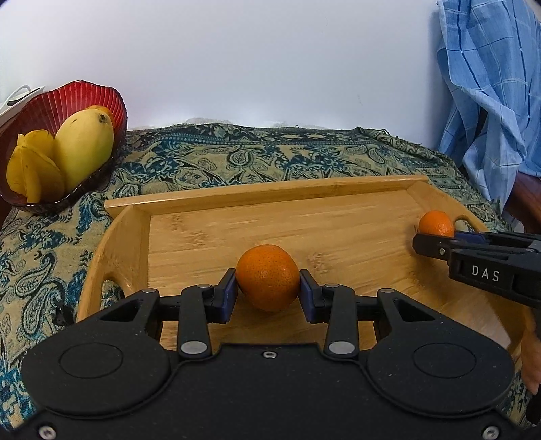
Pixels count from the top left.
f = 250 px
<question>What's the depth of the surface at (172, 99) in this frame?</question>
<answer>Depth: 44.1 cm.</answer>
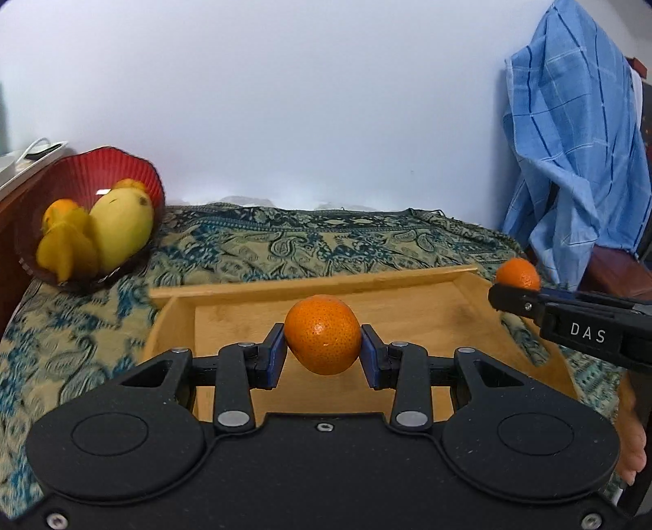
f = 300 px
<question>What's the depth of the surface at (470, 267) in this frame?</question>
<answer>Depth: 36.8 cm.</answer>
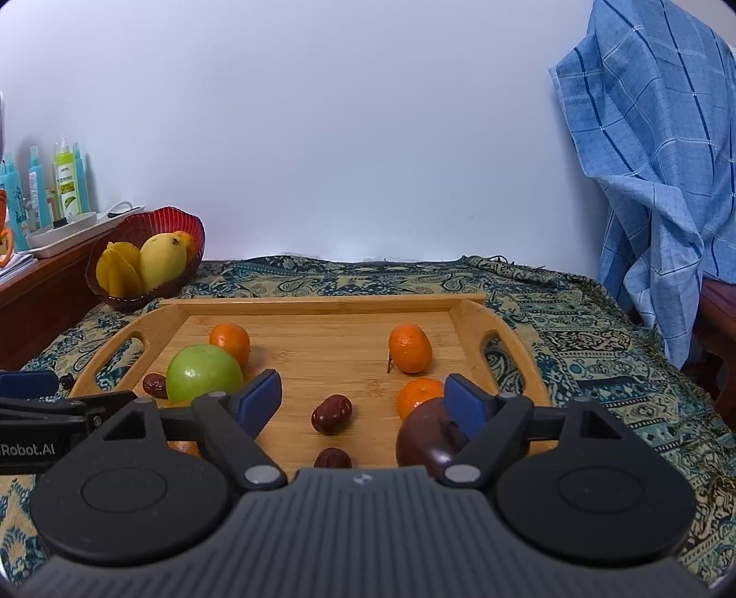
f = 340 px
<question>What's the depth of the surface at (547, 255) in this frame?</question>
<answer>Depth: 64.4 cm.</answer>
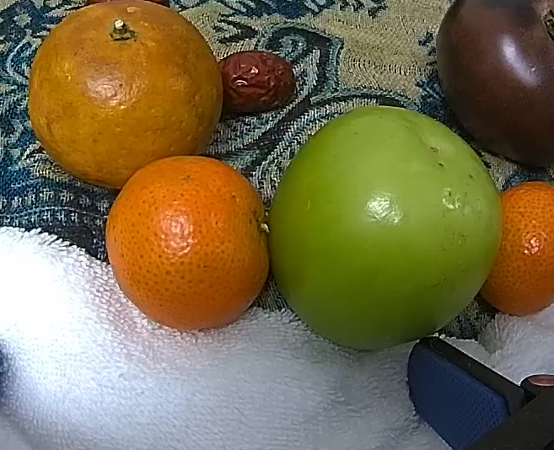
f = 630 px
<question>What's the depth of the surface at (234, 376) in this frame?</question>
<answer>Depth: 14.9 cm.</answer>
